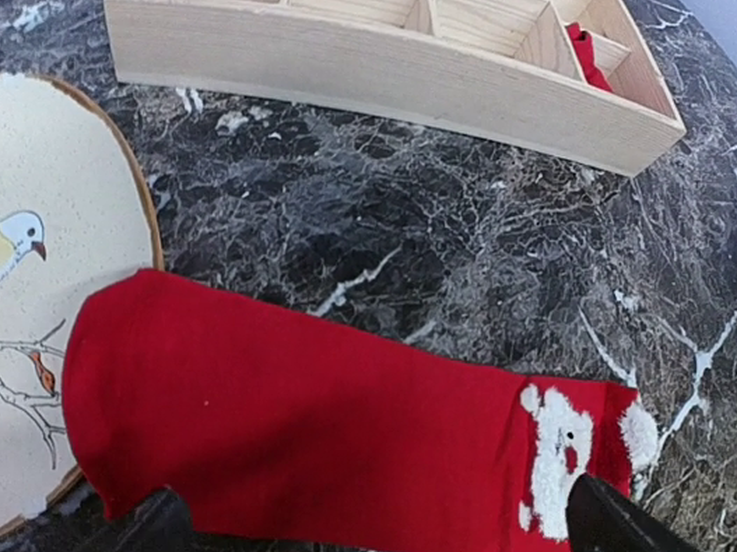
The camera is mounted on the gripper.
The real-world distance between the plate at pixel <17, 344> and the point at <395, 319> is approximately 0.149 m.
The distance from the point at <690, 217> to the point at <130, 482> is 0.349 m.
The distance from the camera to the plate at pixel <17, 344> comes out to 0.142 m.
